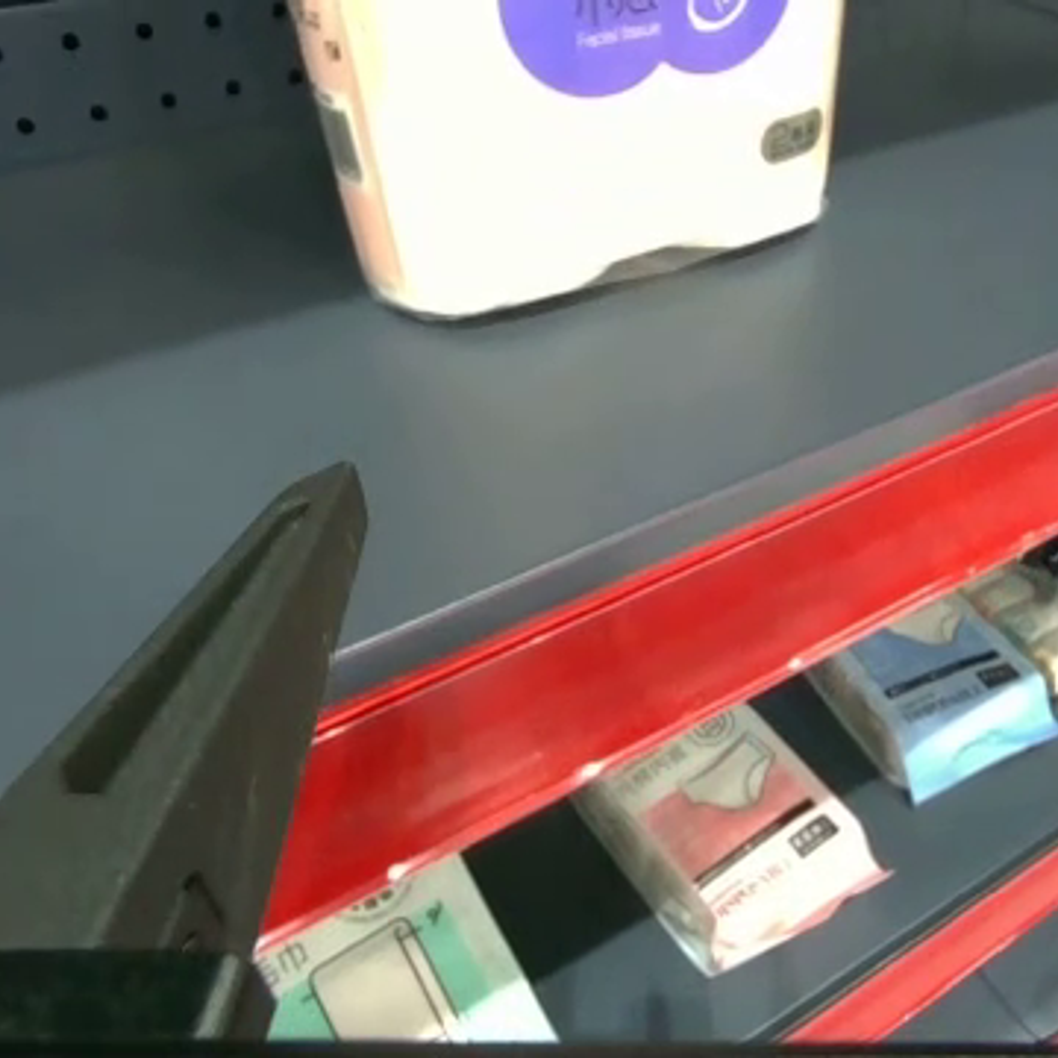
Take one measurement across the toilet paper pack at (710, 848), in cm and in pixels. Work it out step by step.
True span: about 13.2 cm
Edge pixels: (643, 895), (816, 777)
Span in the image = sqrt((816 - 643)^2 + (895 - 777)^2) = 209 px
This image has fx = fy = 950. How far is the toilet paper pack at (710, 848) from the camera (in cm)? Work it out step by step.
Distance = focal length * true span / span in the image = 950 * 13.2 / 209 = 60.0 cm
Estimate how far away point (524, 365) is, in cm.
27.8
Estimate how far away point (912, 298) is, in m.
0.296
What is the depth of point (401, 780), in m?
0.204
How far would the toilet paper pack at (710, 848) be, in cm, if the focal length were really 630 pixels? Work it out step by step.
Distance = focal length * true span / span in the image = 630 * 13.2 / 209 = 39.8 cm
